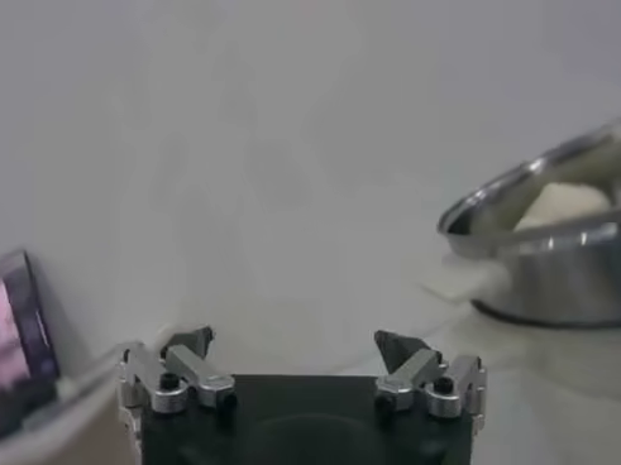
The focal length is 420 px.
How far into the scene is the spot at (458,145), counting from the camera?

Somewhere near 0.680 meters.

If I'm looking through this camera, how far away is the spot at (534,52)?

Somewhere near 0.655 meters.

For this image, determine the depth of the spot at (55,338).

The camera is 0.782 meters from the spot at (55,338).

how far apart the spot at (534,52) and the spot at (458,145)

Around 0.170 meters.

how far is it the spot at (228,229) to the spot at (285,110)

I get 0.227 meters.

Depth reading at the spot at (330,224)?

Approximately 0.711 meters.

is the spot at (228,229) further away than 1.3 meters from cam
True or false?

False

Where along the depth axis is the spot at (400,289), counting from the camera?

Somewhere near 0.702 meters.

